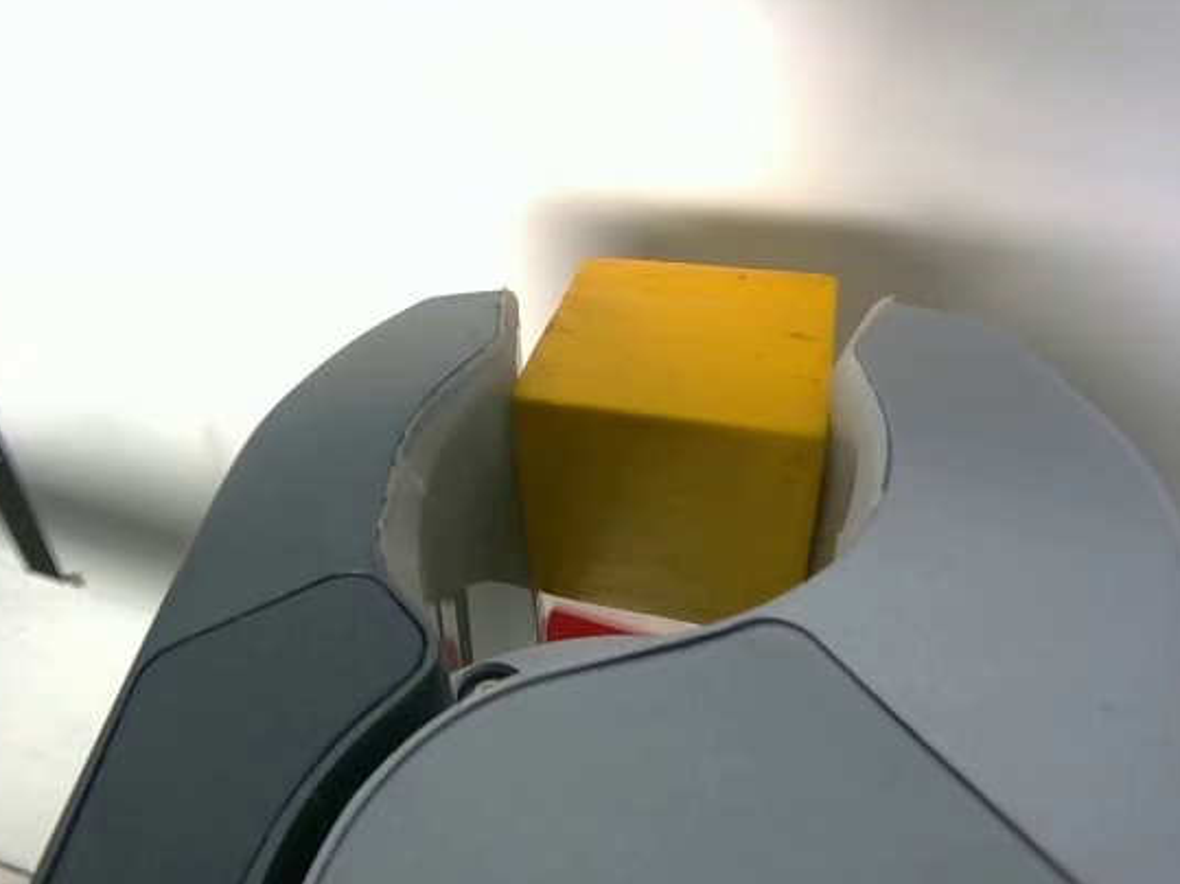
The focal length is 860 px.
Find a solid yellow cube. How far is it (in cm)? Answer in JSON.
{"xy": [671, 399], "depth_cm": 10.6}
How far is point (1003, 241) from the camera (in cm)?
16.0
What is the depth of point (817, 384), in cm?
10.6
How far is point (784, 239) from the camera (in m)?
0.17
